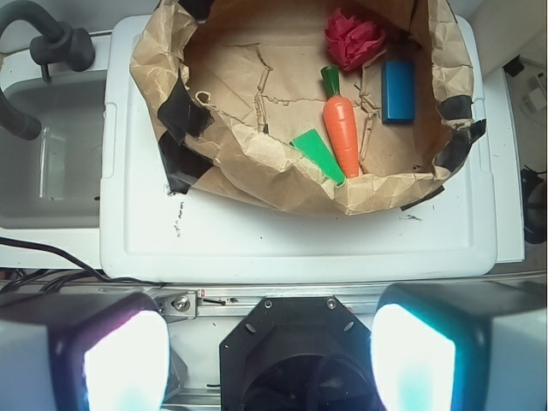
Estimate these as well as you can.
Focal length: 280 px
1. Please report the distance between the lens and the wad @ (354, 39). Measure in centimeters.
26.8
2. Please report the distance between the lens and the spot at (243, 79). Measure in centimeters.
30.3
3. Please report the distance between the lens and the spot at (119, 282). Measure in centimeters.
29.8
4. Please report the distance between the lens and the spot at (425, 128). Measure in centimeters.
26.7
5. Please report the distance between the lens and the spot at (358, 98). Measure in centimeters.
30.0
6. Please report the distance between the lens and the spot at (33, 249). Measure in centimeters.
30.5
